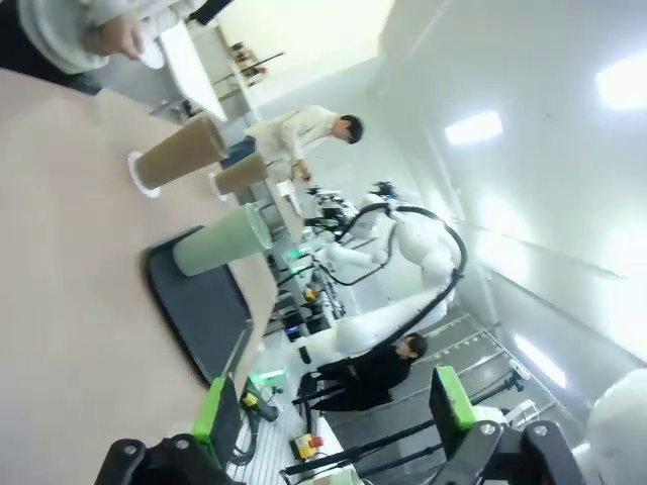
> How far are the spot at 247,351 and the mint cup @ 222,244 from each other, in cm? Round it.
27
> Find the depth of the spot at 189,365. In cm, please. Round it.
51
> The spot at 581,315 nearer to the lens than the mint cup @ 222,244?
no
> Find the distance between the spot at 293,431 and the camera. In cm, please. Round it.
117
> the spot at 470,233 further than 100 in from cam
yes
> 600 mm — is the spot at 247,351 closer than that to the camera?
no
